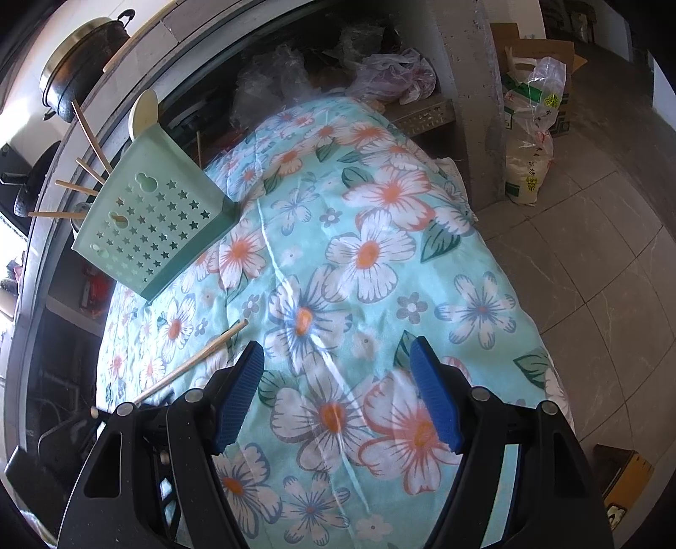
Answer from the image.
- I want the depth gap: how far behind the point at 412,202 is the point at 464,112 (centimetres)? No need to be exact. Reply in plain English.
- From the camera, the point at 464,112 is more distant than the point at 412,202 by 24 cm.
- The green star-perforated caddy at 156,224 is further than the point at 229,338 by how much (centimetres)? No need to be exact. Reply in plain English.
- Along the viewing axis, the green star-perforated caddy at 156,224 lies beyond the point at 229,338 by 4 cm.
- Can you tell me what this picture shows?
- A two-fingered gripper with blue pads hovers over a flowery tablecloth holding a pale green perforated basket of utensils and a loose wooden stick, with kitchen items and a tiled floor around it.
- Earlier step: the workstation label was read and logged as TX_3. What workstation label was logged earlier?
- TX_3
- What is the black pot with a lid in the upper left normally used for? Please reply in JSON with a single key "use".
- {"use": "cooking food"}
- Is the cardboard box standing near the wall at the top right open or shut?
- Open
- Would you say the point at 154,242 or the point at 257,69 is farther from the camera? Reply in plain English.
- Of the point at 154,242 and the point at 257,69, the one sitting further away is the point at 257,69.
